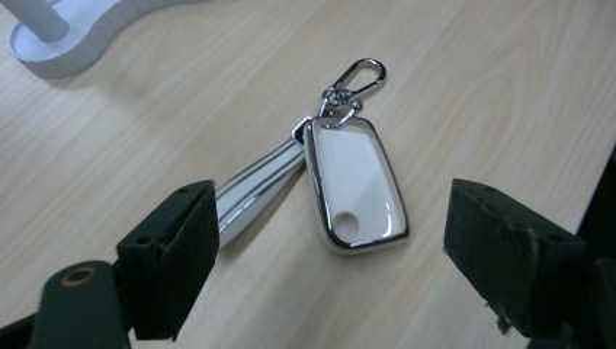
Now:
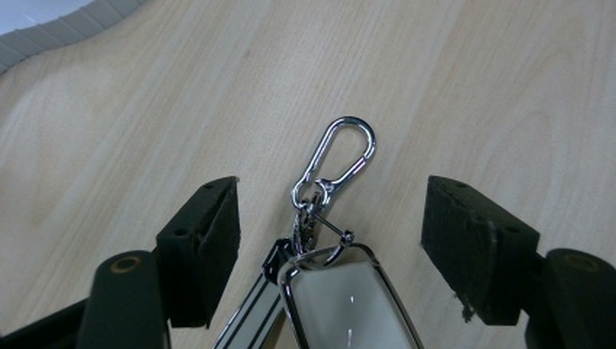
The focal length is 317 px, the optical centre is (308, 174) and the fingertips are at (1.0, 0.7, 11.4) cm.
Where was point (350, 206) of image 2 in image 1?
[362, 111]
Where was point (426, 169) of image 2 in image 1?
[420, 99]
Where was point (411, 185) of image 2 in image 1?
[408, 107]
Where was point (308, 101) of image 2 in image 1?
[345, 49]
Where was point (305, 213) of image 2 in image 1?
[330, 101]
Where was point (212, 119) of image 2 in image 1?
[276, 53]
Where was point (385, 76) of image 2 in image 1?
[399, 43]
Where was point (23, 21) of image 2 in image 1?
out of view
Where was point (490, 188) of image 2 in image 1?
[465, 116]
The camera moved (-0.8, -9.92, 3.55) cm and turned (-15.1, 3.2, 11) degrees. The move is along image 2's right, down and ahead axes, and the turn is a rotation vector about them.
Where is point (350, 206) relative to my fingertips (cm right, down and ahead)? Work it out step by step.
Same point in image 1: (362, 111)
Lens distortion: small
Without the rotation = (362, 111) rotated by (15.1, -3.2, -11) degrees = (326, 10)
Parallax in y = 10 - 206 = -196 px
Pixels from centre = 10 - 174 = -164 px
Depth = (focal length · move down - pixels from centre · move ahead) / parallax = (317 · (-9.92) - (-164) · 3.55) / (-196) = (-3144.64 - (-582.2)) / (-196) = -2562.44 / (-196) = 13.1 cm
Right of the camera = (x - centre x) · depth / focal length = (350 - 308) · 13.1 / 317 = 1.7 cm
Down from the camera = (y - centre y) · depth / focal length = (206 - 174) · 13.1 / 317 = 1.3 cm
Offset = (right, down, depth) - fingertips = (1.7, 1.3, 13.1) - (1.0, 0.7, 11.4) = (0.7, 0.6, 1.7) cm
Between the fingers? maybe
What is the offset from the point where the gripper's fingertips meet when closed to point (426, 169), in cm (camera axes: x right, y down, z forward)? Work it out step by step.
Same point in image 1: (420, 99)
Lens distortion: small
Without the rotation = (420, 99) rotated by (15.1, -3.2, -11) degrees = (386, -16)
Parallax in y = -16 - 169 = -185 px
Pixels from centre = -16 - 174 = -190 px
Depth = (focal length · move down - pixels from centre · move ahead) / parallax = (317 · (-9.92) - (-190) · 3.55) / (-185) = (-3144.64 - (-674.5)) / (-185) = -2470.14 / (-185) = 13.4 cm
Right of the camera = (x - centre x) · depth / focal length = (426 - 308) · 13.4 / 317 = 5.0 cm
Down from the camera = (y - centre y) · depth / focal length = (169 - 174) · 13.4 / 317 = -0.2 cm
Offset = (right, down, depth) - fingertips = (5.0, -0.2, 13.4) - (1.0, 0.7, 11.4) = (4.0, -0.9, 2.0) cm
Between the fingers? no
